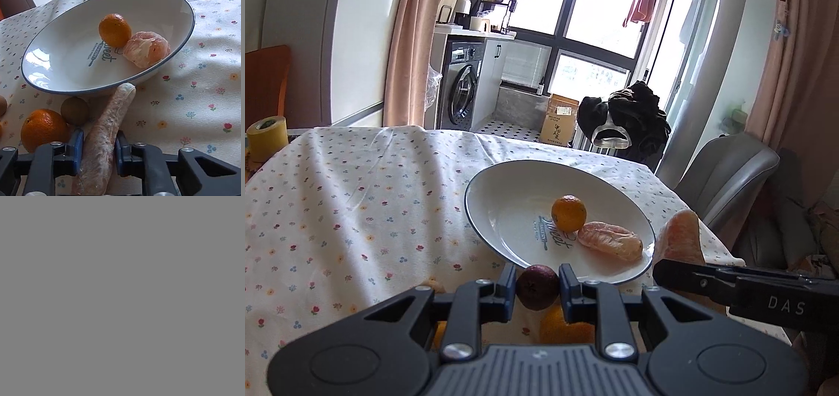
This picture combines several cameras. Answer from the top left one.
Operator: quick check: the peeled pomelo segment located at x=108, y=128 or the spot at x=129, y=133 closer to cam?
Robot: Going with the peeled pomelo segment located at x=108, y=128.
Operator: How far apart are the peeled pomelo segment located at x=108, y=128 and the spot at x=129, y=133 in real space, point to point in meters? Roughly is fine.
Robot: 0.06 m or so.
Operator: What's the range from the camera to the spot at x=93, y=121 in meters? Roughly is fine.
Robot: Close to 0.19 m.
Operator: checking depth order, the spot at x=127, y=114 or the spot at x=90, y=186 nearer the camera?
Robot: The spot at x=90, y=186, I think.
